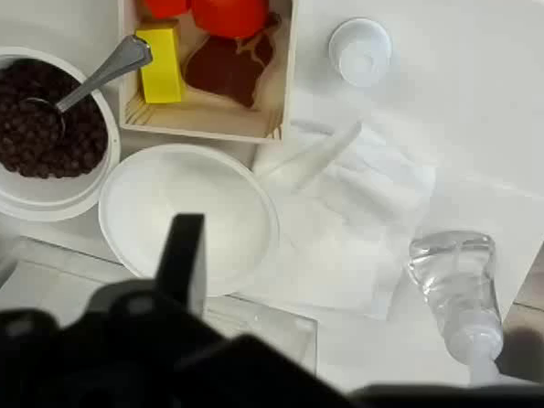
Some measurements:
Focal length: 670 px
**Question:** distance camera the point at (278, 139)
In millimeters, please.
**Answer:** About 533 mm.

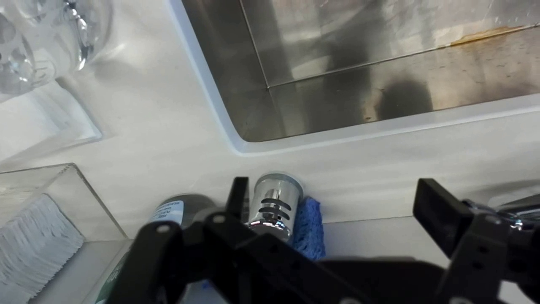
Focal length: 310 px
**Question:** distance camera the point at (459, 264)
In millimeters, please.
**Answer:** About 85 mm.

